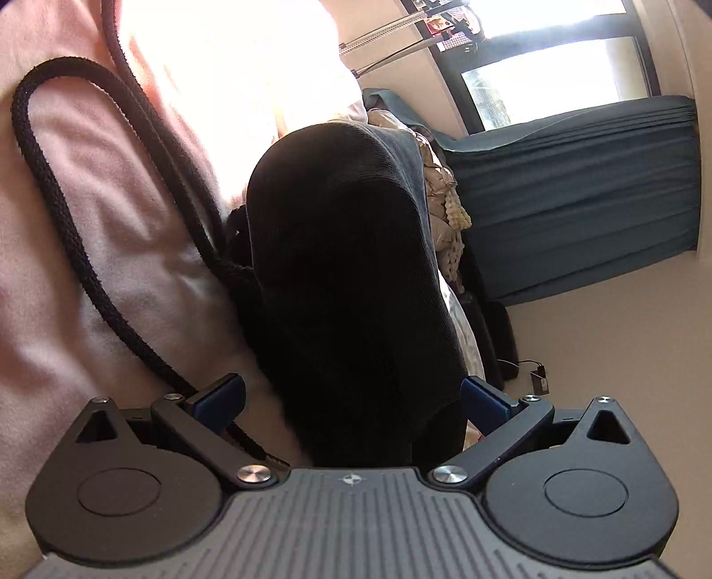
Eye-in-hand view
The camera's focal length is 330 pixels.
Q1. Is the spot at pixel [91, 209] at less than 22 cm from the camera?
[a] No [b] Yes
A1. [b] Yes

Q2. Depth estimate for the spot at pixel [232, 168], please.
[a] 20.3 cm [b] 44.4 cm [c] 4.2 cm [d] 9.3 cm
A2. [a] 20.3 cm

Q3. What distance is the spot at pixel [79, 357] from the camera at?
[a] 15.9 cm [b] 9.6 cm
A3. [b] 9.6 cm

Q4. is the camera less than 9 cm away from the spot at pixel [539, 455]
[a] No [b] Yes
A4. [b] Yes

